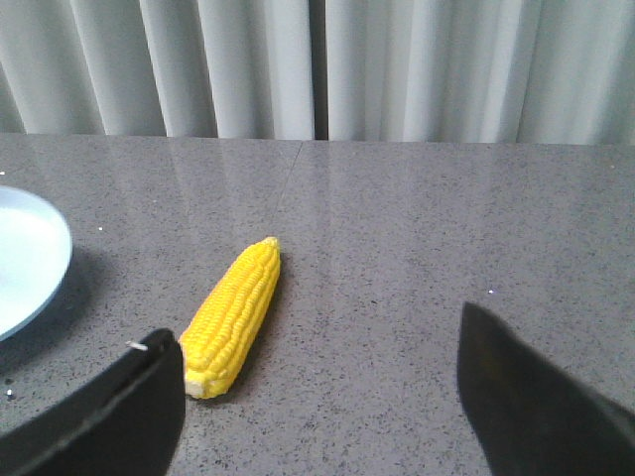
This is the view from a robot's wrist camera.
The left/right displacement of the plate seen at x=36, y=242 relative to the tool tip is 26.1 centimeters left.
The side offset from the fingertips to the corn works out to 7.3 centimeters left.
Counting only the direction the gripper points, the corn is ahead of the jaw tips by 19.4 centimeters.
Along where the gripper points, the separation between its tips and the plate is 32.0 centimeters.
